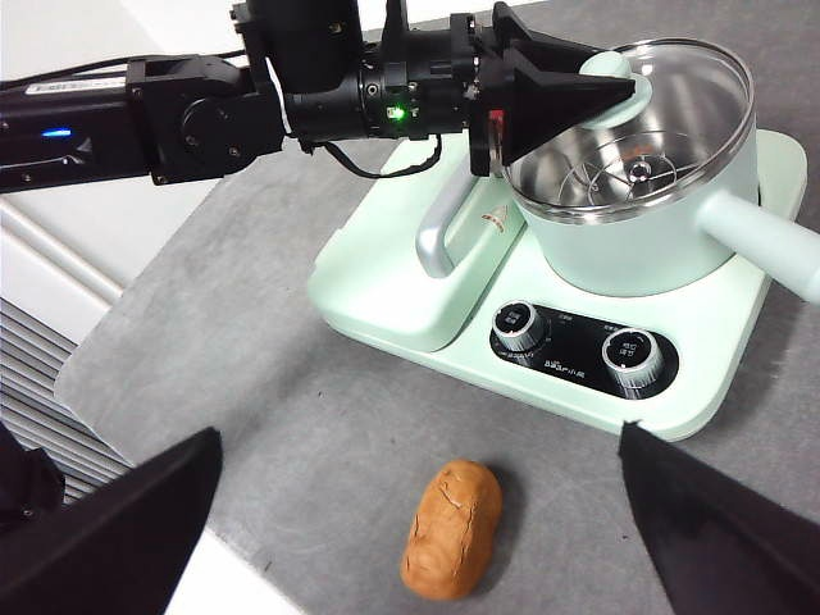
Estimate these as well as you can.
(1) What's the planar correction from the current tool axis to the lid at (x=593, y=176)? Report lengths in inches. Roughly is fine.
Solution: right 4 and up 1
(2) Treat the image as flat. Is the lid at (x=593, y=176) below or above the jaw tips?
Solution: above
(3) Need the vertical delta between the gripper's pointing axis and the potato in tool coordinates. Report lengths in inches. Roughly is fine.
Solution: down 8
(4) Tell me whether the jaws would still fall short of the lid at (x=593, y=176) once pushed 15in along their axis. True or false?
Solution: false
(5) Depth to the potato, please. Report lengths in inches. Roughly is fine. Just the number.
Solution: 14
